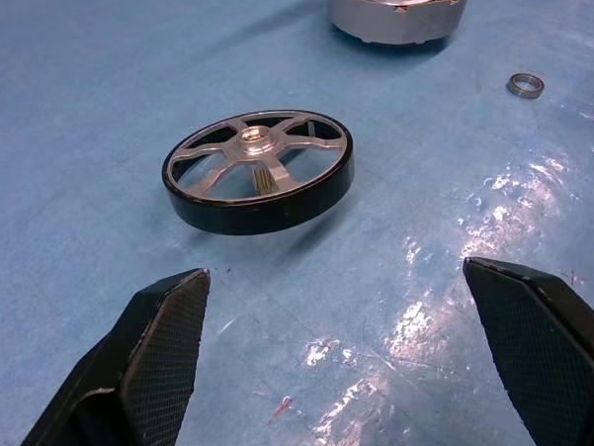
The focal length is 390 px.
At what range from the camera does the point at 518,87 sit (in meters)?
0.23

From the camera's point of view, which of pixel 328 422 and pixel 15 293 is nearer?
pixel 328 422

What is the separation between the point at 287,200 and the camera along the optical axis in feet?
0.44

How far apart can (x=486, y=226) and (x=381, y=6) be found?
0.514 ft

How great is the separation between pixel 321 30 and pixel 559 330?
10.93 inches

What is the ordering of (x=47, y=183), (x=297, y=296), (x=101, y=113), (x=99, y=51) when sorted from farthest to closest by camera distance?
1. (x=99, y=51)
2. (x=101, y=113)
3. (x=47, y=183)
4. (x=297, y=296)

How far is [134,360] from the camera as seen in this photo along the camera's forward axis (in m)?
0.07

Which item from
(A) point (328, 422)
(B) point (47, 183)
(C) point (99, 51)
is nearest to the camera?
(A) point (328, 422)

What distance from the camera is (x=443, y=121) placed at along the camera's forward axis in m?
0.21

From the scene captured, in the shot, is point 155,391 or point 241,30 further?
point 241,30

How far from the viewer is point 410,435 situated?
4.88 inches

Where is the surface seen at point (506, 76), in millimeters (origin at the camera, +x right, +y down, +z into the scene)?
(130, -91, 238)

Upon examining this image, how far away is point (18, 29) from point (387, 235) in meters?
0.33

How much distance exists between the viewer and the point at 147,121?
0.22 m

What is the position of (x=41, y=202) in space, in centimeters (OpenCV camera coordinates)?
(-12.0, -1.0, 18.2)

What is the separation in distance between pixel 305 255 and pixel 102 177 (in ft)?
0.36

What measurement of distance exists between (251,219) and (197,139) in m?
0.07

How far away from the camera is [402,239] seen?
168 mm

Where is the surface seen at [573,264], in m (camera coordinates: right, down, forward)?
(0.116, 0.017, 0.160)

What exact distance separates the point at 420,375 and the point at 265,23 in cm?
27.4

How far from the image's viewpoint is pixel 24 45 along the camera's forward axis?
289 millimetres

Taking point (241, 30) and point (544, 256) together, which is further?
point (241, 30)

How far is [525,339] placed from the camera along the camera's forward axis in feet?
0.26
